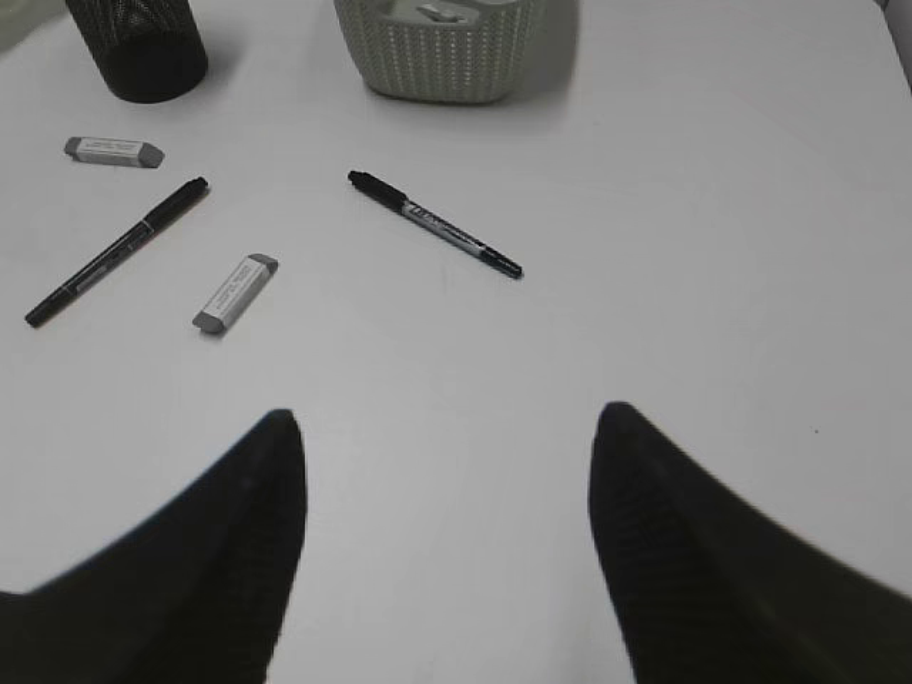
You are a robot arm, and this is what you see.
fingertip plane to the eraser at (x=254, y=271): 0.299 m.
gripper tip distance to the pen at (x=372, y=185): 0.365 m.
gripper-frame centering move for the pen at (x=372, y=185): 0.046 m left and 0.040 m down.
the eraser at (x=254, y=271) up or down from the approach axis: Down.
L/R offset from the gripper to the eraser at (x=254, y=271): 0.114 m left.
